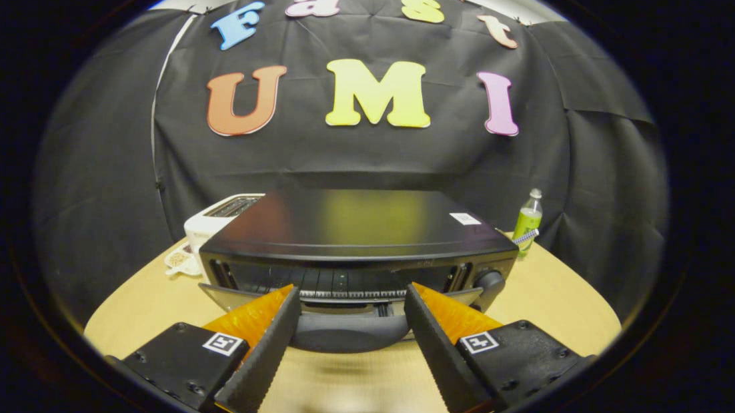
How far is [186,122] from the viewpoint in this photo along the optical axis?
546mm

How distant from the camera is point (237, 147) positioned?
60.1 centimetres

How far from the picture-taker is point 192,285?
0.965ft

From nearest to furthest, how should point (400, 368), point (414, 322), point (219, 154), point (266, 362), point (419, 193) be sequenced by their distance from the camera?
point (266, 362) < point (414, 322) < point (400, 368) < point (419, 193) < point (219, 154)

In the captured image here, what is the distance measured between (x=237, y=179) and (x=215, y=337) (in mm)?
685

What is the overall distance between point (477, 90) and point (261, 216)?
0.845m

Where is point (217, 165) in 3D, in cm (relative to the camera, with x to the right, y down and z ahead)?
(-49.9, -16.3, 59.9)

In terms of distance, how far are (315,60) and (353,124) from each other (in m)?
0.335

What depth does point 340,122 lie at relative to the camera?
634 mm

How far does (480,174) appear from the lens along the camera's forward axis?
67.0 centimetres

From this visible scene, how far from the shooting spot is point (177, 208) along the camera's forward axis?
1.988 ft

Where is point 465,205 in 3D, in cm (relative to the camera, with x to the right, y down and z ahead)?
(33.2, -0.5, 68.7)

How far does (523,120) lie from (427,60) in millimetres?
458

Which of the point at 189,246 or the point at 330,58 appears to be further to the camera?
the point at 330,58

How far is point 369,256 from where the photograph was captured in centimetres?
15.5

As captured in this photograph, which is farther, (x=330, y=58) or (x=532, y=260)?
(x=330, y=58)

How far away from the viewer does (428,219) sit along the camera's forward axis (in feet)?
0.764
